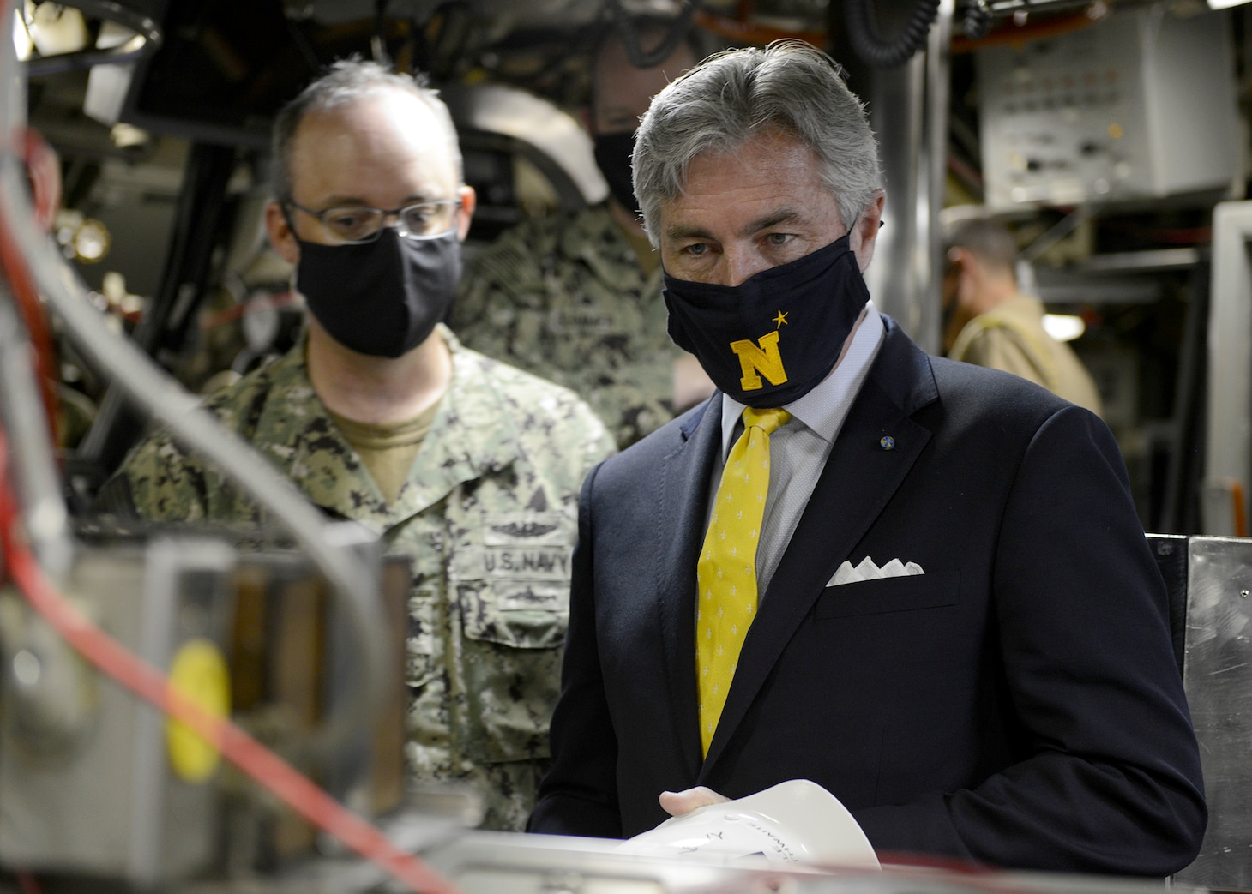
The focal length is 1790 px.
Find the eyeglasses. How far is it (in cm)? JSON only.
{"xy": [377, 218], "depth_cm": 151.7}
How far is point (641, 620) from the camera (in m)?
1.245
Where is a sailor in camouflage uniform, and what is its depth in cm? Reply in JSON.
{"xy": [411, 431], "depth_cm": 156.8}
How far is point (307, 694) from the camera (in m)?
0.778
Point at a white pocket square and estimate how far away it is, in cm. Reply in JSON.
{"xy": [873, 571], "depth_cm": 114.9}
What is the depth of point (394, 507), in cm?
151.2
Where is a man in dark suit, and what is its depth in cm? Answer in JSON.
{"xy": [862, 531], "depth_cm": 115.7}
